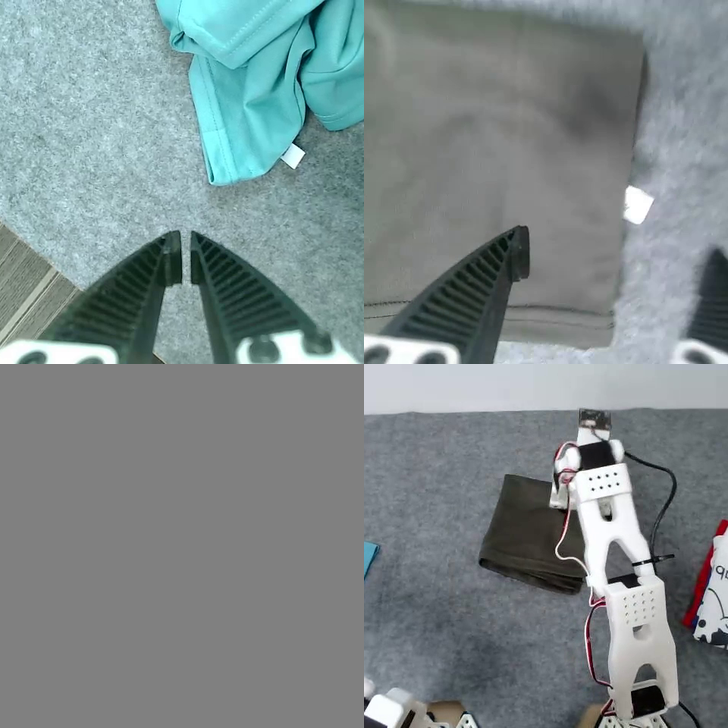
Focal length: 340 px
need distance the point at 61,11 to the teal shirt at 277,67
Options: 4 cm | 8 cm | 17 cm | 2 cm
17 cm
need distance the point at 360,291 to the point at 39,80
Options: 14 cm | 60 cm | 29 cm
29 cm
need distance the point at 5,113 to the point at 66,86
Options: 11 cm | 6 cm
6 cm
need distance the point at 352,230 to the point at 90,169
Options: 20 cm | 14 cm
20 cm
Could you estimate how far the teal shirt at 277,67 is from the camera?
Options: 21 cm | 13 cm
21 cm
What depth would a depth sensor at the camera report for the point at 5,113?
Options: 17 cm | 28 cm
28 cm
